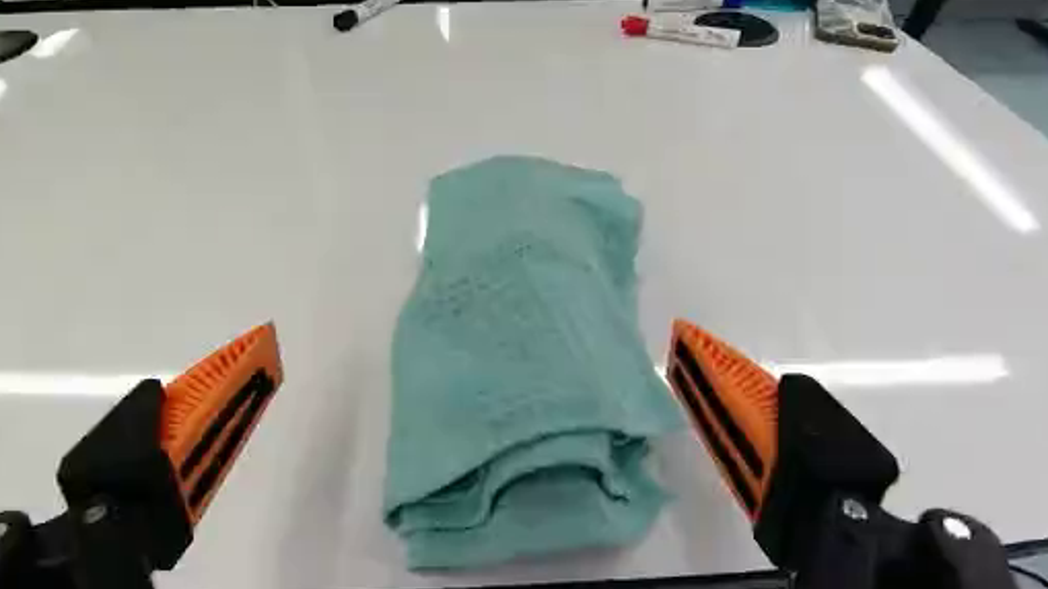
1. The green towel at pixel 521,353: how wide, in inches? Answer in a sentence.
The green towel at pixel 521,353 has a width of 4.7 in.
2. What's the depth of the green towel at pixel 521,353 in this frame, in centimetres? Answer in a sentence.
The estimated depth of the green towel at pixel 521,353 from the camera is 21.0 cm.
